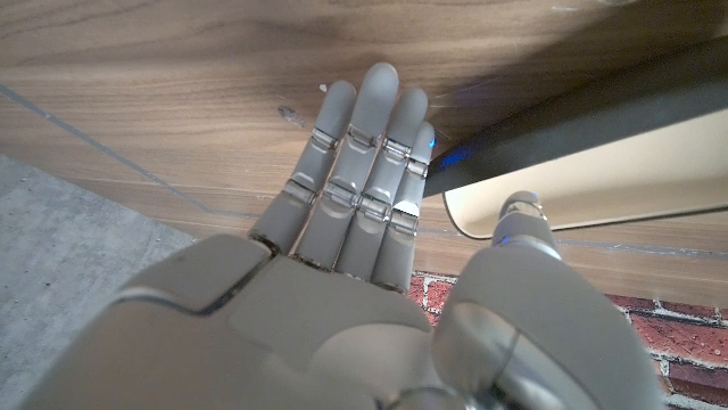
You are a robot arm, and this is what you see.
Give me the range from the camera to the spot at (257, 75).
=> 0.164 m
Is the spot at (521, 31) more in the foreground than the spot at (581, 268)? Answer yes or no.
=> yes
i need the depth for the spot at (75, 170)
=> 0.370 m
Could you figure out which of the spot at (142, 21) and the spot at (428, 308) is farther away?
=> the spot at (428, 308)
